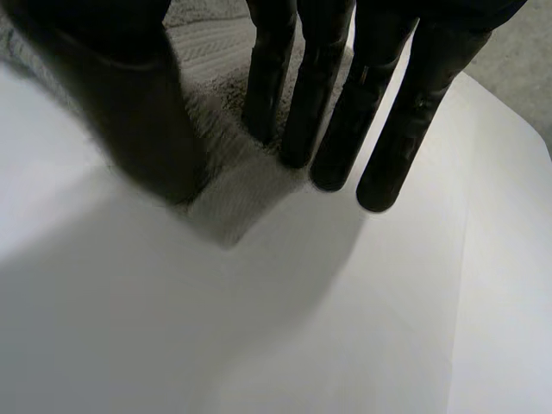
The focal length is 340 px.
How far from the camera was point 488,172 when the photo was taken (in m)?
0.333

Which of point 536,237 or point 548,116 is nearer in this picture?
point 536,237

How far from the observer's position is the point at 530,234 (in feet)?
0.987

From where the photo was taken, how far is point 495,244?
0.266m

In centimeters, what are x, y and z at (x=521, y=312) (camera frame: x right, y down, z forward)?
(17.6, 7.7, 23.8)

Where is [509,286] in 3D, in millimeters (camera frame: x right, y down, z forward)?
(173, 61, 247)

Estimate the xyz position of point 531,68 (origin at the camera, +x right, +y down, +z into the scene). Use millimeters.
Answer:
(389, -204, 506)

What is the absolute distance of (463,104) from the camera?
0.437 metres

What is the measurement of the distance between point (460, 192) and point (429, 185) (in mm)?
37

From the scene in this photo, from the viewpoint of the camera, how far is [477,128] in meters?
0.402

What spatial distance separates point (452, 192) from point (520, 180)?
5.97 inches

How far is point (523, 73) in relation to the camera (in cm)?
51.3

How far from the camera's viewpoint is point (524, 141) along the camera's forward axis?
18.35 inches

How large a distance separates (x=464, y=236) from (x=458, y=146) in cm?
12.7

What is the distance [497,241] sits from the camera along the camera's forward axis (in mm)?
269

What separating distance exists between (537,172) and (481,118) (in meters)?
0.093

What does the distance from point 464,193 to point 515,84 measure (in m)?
0.372

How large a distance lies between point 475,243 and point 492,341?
7.1 centimetres

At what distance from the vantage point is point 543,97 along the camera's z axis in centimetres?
51.6
